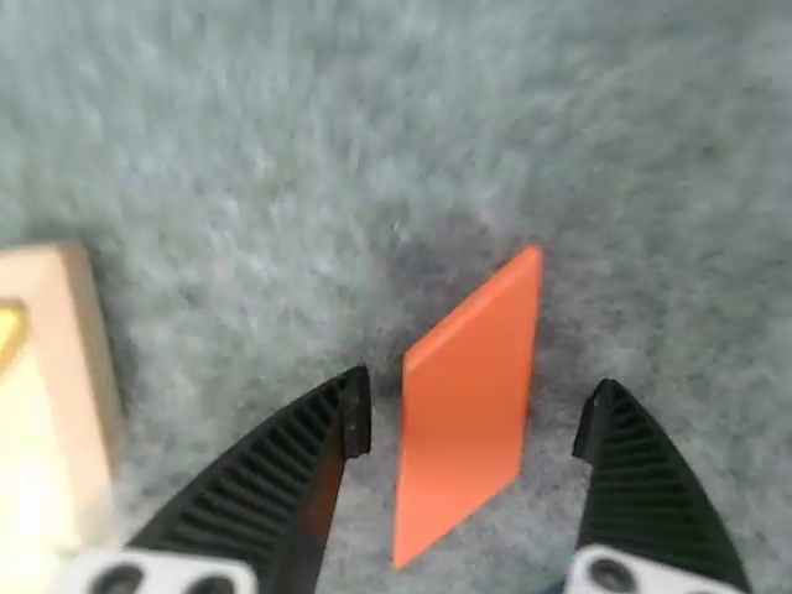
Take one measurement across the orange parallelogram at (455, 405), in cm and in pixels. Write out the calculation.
True size ≈ 2.6 cm
Endpoints: (403, 400), (526, 413)
Size in the image = sqrt((526 - 403)^2 + (413 - 400)^2) = 124 px
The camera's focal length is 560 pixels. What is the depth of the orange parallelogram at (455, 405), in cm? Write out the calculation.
Distance from the camera = focal length * true size / size in the image = 560 * 2.6 / 124 = 11.7 cm
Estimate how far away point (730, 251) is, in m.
0.118
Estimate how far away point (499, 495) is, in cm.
12.8
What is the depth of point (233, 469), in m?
0.092
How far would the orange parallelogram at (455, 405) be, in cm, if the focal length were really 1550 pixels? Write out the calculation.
Distance from the camera = focal length * true size / size in the image = 1550 * 2.6 / 124 = 32.5 cm
